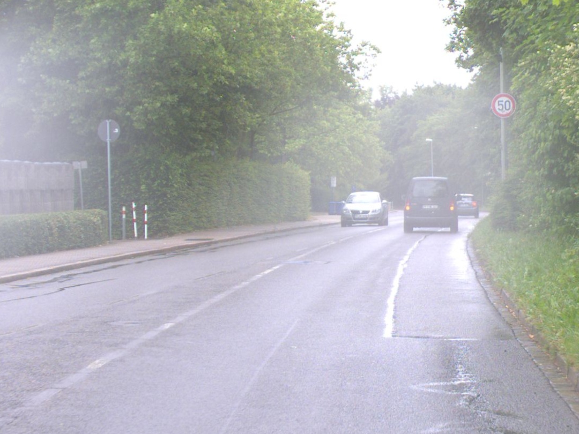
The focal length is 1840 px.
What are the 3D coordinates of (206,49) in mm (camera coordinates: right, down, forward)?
(-2455, -4933, 54385)

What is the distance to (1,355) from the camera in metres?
15.3

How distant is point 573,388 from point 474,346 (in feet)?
12.1

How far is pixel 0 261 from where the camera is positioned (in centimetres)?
3498

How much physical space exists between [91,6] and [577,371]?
43.7 meters

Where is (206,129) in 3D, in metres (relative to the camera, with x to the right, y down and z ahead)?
(-2.62, -2.75, 58.41)

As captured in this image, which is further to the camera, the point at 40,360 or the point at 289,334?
the point at 289,334

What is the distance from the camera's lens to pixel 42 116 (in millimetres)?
58484

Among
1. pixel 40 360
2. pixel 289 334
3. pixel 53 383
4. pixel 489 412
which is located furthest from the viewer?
pixel 289 334

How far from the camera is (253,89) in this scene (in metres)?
63.2

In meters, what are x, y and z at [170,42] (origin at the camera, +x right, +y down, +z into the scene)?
(-3.49, -5.09, 54.13)

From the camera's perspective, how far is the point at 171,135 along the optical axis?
57.3m

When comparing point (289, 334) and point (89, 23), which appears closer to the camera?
point (289, 334)

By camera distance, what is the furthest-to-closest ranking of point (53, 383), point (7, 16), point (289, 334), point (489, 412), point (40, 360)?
1. point (7, 16)
2. point (289, 334)
3. point (40, 360)
4. point (53, 383)
5. point (489, 412)

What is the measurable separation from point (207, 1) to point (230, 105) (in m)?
3.54

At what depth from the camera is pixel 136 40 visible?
5451 centimetres

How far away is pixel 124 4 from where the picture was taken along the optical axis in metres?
53.6

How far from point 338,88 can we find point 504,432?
6710cm

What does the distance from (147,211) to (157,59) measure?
195 inches

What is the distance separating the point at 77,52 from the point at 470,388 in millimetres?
42017

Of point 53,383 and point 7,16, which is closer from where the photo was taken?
point 53,383

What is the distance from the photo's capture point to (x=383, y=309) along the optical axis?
20871 millimetres

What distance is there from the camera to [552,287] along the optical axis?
20.8m
